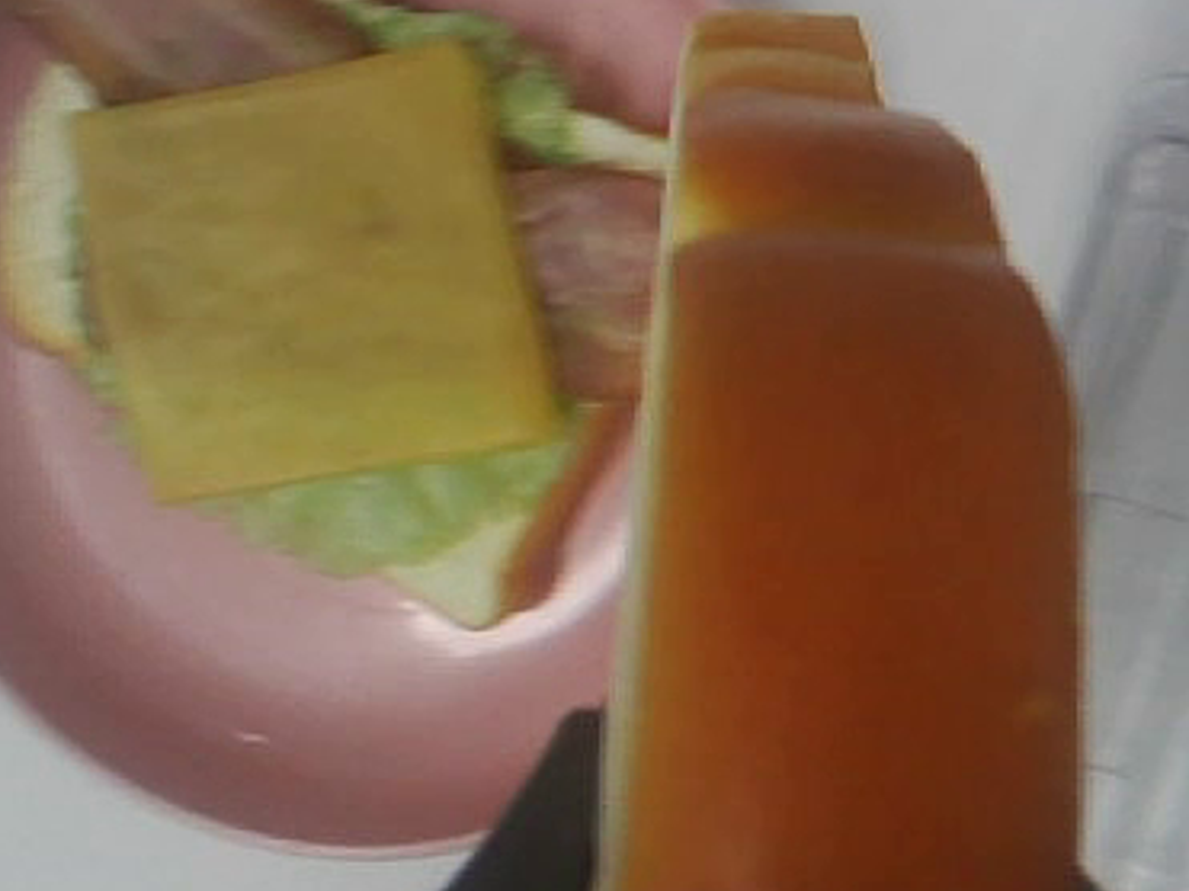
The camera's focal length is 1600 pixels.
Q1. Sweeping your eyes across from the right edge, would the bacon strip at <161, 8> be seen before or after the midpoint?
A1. After.

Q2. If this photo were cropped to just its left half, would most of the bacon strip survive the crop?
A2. Yes.

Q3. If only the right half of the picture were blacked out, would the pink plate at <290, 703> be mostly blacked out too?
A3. No.

